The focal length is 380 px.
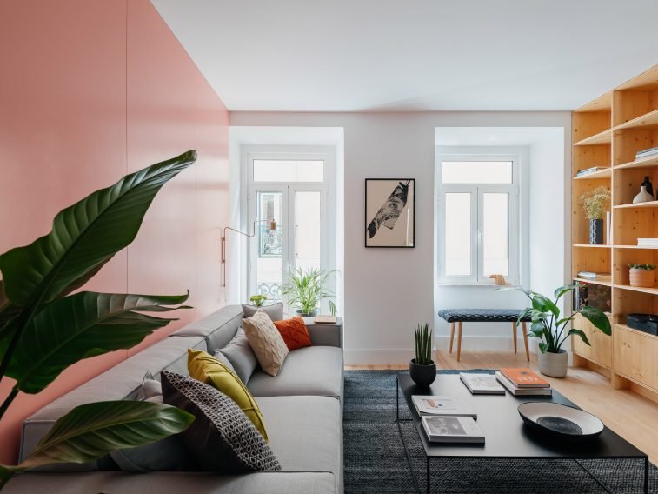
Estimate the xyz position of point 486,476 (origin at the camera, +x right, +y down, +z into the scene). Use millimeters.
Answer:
(862, 1252, 2030)

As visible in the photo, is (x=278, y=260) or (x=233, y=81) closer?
(x=233, y=81)

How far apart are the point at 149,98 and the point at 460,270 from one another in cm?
380

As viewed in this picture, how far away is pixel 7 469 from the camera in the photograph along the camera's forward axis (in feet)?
1.82

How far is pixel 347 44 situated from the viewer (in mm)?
2663

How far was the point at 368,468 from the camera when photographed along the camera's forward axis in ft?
6.94

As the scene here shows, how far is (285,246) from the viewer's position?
4.78m

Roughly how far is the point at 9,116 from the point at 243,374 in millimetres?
1525

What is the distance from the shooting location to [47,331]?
2.27ft

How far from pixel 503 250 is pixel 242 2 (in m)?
3.91

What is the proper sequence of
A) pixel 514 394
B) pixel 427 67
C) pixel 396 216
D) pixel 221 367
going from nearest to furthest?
pixel 221 367, pixel 514 394, pixel 427 67, pixel 396 216

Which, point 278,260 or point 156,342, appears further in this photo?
point 278,260

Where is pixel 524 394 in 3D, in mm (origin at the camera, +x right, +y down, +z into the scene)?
(1126, 847, 2128)

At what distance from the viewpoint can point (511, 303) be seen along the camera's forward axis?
15.0ft

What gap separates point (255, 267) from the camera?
478 cm

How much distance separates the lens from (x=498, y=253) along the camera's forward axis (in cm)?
464

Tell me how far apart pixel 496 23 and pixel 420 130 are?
1596mm

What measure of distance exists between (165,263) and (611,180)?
3852mm

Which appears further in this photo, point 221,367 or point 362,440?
point 362,440

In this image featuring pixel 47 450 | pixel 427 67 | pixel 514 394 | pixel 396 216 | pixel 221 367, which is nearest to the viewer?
pixel 47 450

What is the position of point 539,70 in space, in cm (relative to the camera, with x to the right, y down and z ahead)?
(170, -142, 299)

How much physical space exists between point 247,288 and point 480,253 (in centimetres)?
294

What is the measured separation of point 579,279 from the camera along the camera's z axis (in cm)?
372
